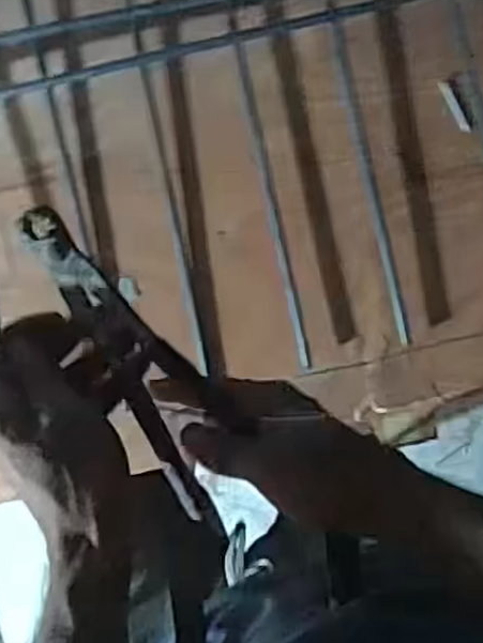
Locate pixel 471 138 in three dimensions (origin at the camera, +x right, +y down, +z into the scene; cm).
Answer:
(21.4, -17.1, 64.4)

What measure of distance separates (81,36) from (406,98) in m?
0.307

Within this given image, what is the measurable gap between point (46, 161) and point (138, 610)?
39.2cm

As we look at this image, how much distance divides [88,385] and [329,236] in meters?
0.312

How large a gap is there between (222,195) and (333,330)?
16.2 centimetres

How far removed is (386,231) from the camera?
0.636 meters

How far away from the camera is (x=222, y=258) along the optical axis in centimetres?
65.4

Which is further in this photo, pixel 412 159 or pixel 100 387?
pixel 412 159

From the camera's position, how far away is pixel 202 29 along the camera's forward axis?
632 millimetres

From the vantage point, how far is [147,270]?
0.652m

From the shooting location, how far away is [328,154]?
2.108 ft

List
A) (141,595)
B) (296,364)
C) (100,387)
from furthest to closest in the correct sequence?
(296,364) → (141,595) → (100,387)

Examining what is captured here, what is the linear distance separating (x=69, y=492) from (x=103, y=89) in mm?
406

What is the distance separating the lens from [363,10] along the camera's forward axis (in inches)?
25.08

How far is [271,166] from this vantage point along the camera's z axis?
0.631m

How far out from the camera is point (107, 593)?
379 millimetres

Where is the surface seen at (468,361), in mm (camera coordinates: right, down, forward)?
(212, 36, 664)

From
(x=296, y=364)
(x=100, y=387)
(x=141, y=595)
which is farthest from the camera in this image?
(x=296, y=364)

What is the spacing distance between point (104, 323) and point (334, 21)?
378 millimetres

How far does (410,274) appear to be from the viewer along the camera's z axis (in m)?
0.657

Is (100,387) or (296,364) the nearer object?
(100,387)

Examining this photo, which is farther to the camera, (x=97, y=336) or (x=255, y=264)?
(x=255, y=264)

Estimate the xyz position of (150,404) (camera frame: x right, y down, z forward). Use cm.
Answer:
(-5.7, 5.1, 44.4)
